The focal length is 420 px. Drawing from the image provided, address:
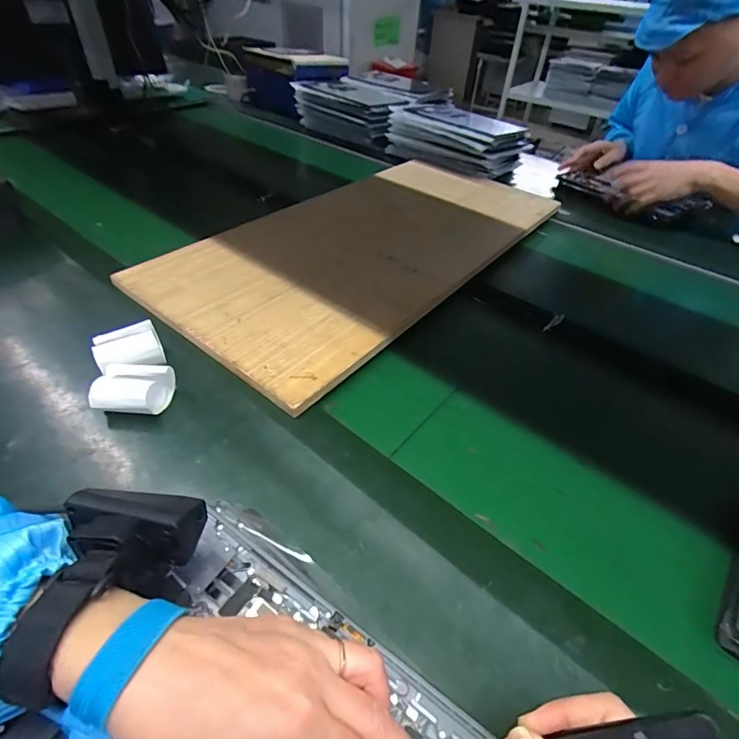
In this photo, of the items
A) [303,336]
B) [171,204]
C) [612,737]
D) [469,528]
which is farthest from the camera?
[171,204]

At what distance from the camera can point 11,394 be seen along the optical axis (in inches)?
17.86

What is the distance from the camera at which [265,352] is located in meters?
0.46

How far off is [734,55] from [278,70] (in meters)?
1.02

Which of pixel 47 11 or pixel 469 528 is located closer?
pixel 469 528

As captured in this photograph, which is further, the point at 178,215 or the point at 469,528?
the point at 178,215

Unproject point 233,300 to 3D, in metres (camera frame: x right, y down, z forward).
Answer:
(-0.170, -0.087, 0.522)

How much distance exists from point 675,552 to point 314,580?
0.31 meters

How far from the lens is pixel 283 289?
54.7 centimetres

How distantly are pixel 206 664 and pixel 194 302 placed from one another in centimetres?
42.4

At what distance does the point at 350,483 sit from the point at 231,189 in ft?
2.93

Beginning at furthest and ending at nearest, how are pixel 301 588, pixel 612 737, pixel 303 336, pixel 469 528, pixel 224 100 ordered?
pixel 224 100, pixel 303 336, pixel 469 528, pixel 301 588, pixel 612 737

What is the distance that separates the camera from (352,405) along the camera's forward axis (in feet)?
1.45

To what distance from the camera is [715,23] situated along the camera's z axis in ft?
2.29

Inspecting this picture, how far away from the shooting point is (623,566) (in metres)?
0.35

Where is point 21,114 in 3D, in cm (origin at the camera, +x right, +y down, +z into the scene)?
(-91.6, -67.0, 110.2)

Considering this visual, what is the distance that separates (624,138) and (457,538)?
1150mm

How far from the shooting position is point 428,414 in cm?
44.1

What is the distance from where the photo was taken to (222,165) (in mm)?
1003

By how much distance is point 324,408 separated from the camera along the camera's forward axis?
16.98 inches

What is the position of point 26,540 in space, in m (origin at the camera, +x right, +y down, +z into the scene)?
(-0.172, 0.085, 0.209)

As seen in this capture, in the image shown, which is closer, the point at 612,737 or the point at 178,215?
the point at 612,737

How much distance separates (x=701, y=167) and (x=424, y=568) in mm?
862
